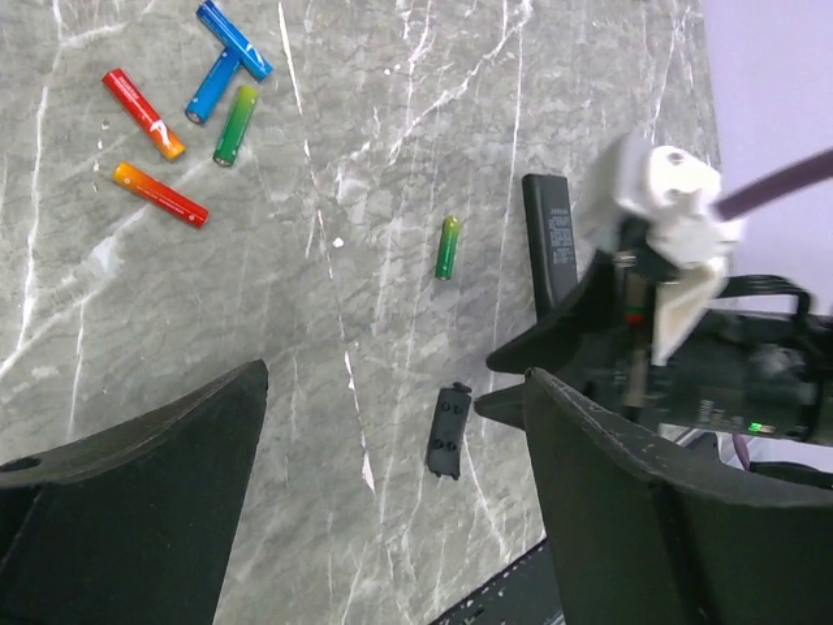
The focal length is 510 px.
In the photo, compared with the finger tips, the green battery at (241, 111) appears higher.
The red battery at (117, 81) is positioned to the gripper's left.
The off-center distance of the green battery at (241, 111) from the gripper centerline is 3.4 inches to the left.
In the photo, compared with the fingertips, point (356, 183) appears higher.
